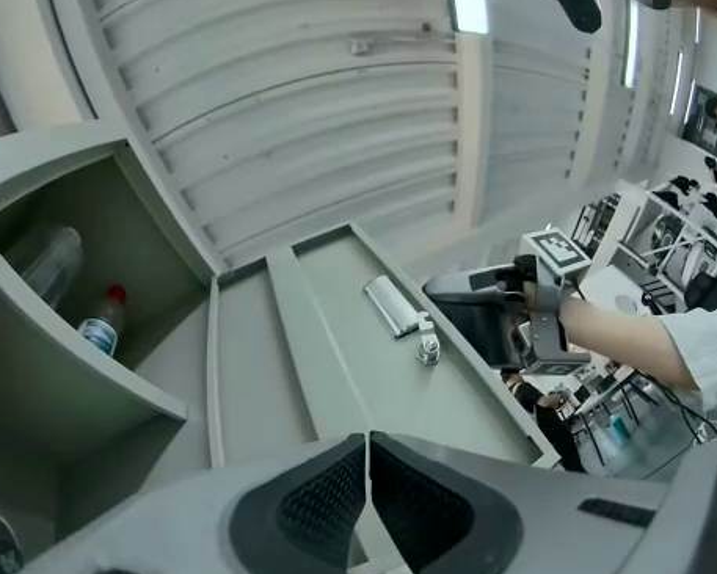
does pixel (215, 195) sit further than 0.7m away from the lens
yep
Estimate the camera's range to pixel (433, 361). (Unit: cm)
roughly 20.6cm
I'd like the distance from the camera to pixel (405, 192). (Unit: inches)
roughly 65.9in
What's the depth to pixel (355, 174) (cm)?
roughly 145.8cm
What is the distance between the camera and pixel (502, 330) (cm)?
roughly 24.2cm
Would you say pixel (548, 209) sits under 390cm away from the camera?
yep
